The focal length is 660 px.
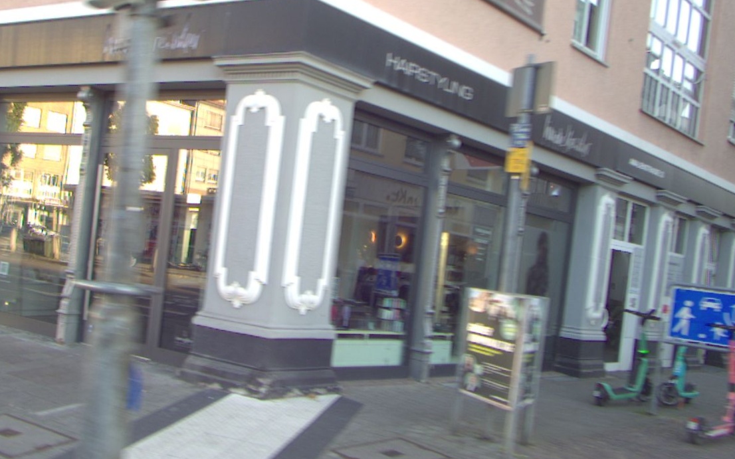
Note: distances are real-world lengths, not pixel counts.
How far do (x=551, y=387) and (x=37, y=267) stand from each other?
774 cm

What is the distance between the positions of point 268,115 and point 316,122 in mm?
476

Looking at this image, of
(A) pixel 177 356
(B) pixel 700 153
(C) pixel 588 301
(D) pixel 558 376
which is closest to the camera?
(A) pixel 177 356

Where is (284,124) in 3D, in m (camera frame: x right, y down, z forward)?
(-0.81, -0.97, 6.33)

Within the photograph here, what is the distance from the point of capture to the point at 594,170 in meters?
11.0

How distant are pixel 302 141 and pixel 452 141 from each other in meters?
2.54

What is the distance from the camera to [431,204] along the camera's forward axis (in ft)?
27.7

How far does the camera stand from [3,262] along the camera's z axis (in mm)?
8254

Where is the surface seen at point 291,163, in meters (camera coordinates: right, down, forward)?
(-0.75, -0.62, 6.34)

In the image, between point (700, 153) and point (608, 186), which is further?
point (700, 153)

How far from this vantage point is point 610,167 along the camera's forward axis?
36.0ft

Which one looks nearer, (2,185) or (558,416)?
(558,416)

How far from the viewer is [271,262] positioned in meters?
6.30

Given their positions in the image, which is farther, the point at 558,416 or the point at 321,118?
the point at 558,416

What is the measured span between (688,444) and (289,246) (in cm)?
429

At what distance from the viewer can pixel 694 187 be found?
1390 cm

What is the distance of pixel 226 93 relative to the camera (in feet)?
21.6

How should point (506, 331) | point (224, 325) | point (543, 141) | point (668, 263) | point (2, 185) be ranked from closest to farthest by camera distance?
point (506, 331), point (224, 325), point (2, 185), point (543, 141), point (668, 263)

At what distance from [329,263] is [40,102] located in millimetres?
4864

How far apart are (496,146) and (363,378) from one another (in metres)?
3.56

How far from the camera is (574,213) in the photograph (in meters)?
11.1

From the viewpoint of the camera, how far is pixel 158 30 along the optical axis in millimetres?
2163

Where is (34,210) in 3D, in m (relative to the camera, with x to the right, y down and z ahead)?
(-5.04, -0.29, 9.40)
